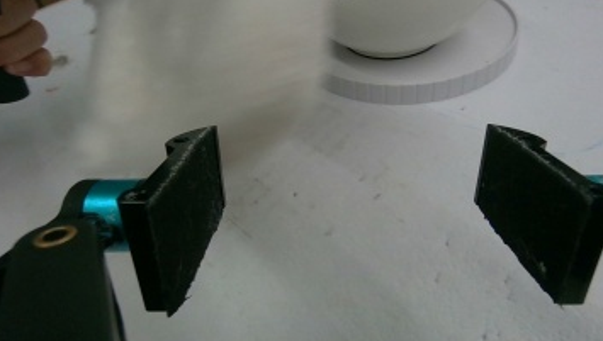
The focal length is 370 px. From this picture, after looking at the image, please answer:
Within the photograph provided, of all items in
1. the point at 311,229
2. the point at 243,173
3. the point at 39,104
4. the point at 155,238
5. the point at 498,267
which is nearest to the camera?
the point at 155,238

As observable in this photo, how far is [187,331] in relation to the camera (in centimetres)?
16.1

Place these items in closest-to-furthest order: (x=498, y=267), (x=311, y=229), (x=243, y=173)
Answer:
(x=498, y=267) → (x=311, y=229) → (x=243, y=173)

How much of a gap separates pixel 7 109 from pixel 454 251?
37.0 centimetres

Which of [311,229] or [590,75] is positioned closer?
[311,229]

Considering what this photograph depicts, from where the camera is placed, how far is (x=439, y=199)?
0.604ft

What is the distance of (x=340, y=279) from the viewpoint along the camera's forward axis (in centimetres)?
16.5

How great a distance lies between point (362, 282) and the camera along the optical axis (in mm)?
162

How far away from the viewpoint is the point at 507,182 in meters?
0.096

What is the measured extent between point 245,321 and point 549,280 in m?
0.119

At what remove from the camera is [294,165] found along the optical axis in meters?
0.219

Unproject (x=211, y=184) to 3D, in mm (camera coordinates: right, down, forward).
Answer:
(-26, 4, 108)

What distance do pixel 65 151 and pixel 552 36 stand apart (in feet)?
1.196

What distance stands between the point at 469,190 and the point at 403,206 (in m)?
0.035

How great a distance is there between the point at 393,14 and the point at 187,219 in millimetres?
174

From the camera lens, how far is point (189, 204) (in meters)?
0.091

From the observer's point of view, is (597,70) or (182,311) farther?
(597,70)

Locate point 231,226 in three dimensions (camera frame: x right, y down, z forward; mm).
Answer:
(-36, 29, 196)

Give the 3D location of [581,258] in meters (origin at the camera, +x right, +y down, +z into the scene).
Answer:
(0.059, 0.018, 0.074)

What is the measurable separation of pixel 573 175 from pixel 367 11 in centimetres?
16.2

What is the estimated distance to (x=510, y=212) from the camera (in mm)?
95

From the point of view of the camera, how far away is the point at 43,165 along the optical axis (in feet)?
0.860
